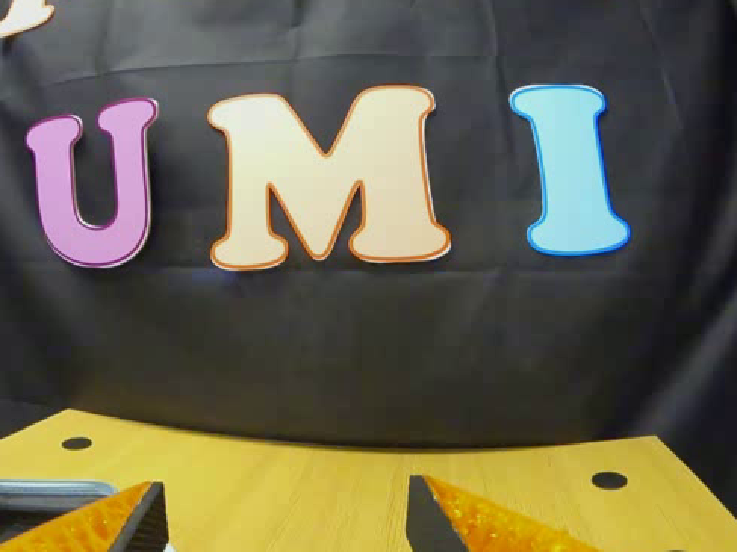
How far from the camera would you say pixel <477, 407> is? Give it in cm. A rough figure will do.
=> 73 cm
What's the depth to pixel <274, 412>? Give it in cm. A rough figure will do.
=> 75 cm
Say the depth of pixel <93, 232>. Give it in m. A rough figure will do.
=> 0.72 m
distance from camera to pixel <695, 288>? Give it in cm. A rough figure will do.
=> 72 cm
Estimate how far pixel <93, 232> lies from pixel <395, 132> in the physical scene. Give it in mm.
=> 539 mm
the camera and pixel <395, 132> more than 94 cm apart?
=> nope
